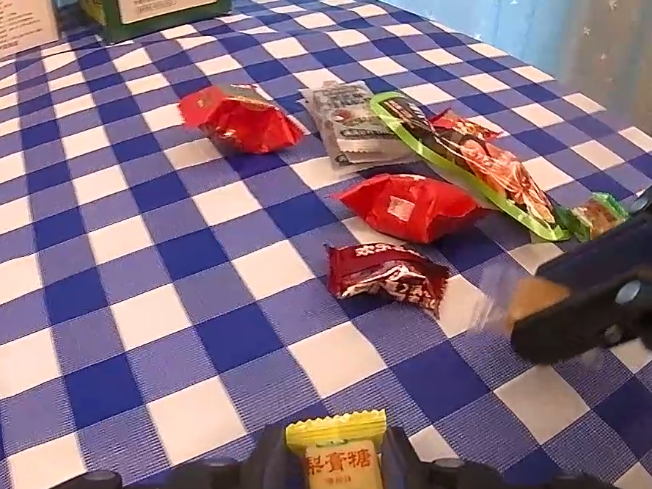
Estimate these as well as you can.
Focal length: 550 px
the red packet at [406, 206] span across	0.028 meters
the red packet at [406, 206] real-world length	0.058 meters
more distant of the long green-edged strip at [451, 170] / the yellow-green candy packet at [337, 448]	the long green-edged strip
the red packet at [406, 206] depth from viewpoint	0.233 meters
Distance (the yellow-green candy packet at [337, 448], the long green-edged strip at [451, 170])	0.157 meters
